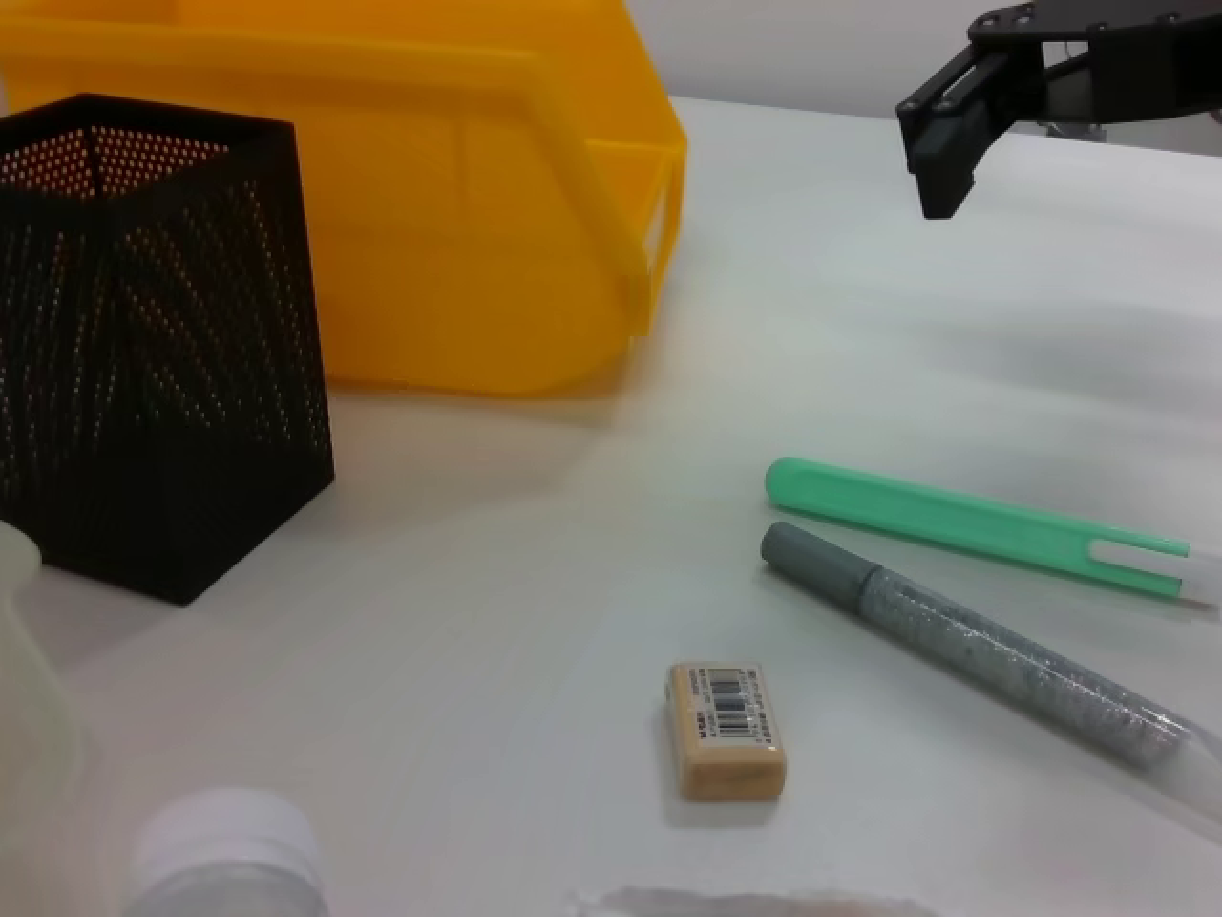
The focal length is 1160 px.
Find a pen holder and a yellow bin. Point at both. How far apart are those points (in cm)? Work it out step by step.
Pen holder: pixel (167, 430), depth ≈ 28.9 cm
Yellow bin: pixel (493, 144), depth ≈ 35.5 cm
Gap across the image ≈ 11.6 cm
Depth gap = 35.5 - 28.9 = 6.6 cm
Straight-line distance = sqrt(gap across the image^2 + depth gap^2) = sqrt(11.6^2 + 6.6^2) = 13.3 cm
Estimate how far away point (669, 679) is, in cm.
27.6
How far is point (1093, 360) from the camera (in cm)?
45.8
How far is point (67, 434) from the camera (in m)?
0.292
